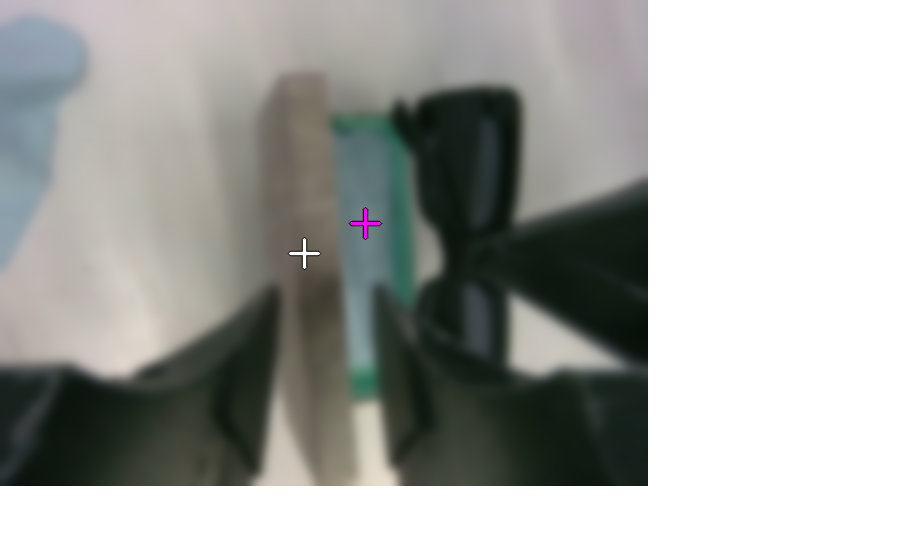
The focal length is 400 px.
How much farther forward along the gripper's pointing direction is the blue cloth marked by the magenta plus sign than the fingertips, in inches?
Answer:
3.0
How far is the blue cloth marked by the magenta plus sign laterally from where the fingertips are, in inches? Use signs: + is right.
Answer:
0.9
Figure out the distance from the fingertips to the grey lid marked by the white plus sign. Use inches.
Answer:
0.7
